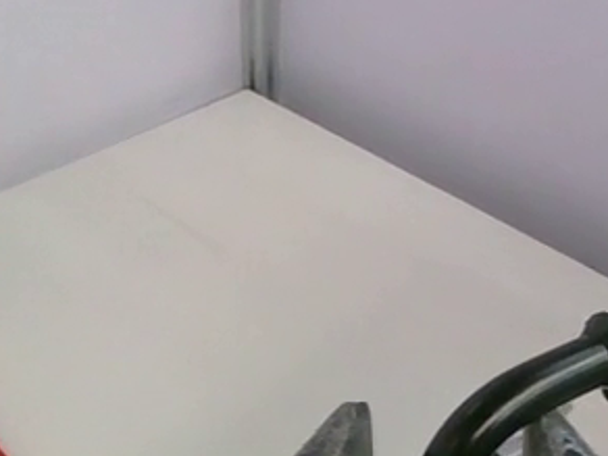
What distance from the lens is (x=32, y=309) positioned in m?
0.741

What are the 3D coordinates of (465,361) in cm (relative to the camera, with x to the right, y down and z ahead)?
(12.9, 10.6, 70.0)

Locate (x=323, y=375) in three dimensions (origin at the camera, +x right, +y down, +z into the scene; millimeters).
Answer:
(17, 113, 684)

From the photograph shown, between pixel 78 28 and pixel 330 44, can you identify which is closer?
pixel 78 28

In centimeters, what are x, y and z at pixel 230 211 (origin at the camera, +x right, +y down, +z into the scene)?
(-6.4, -1.4, 85.8)

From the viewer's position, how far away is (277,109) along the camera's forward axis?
40.05 inches

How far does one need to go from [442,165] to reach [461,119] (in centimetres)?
6.1

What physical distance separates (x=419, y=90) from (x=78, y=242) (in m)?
0.365

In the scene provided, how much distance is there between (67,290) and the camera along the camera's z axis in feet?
2.496

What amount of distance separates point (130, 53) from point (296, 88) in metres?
0.201

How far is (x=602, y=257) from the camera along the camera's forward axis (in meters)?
0.850

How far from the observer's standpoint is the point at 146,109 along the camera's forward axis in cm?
97.6

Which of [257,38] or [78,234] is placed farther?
[257,38]

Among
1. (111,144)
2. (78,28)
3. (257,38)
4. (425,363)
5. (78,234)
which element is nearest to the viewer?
(425,363)

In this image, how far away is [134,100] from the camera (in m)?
0.960

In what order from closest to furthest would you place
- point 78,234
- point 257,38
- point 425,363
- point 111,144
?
1. point 425,363
2. point 78,234
3. point 111,144
4. point 257,38

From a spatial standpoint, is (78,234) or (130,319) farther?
(78,234)

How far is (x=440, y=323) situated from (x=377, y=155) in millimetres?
311

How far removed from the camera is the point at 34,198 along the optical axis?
861 millimetres

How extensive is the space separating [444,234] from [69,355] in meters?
0.345

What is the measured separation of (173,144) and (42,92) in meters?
0.132

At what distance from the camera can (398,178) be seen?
0.913 metres

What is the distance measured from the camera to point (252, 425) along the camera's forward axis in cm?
64.5
